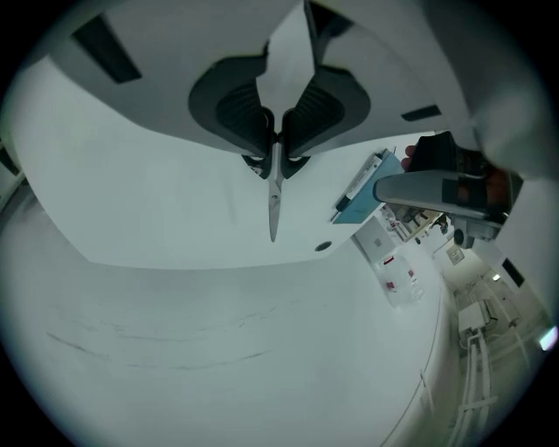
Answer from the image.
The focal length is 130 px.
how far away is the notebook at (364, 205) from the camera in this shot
about 30.9 cm
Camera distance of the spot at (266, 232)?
about 30.1 cm
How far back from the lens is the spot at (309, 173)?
about 20.8 cm
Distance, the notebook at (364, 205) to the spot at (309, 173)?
about 20.6 cm
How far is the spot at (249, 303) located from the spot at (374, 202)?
about 59.7 cm
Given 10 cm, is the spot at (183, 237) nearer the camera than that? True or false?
false
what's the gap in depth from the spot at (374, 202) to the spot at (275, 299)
about 26.3 cm
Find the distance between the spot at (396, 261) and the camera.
about 91.2 cm
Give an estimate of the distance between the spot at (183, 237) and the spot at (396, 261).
about 145.3 cm
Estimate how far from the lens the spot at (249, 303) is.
about 51.7 cm
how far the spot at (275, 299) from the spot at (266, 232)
about 43.5 cm
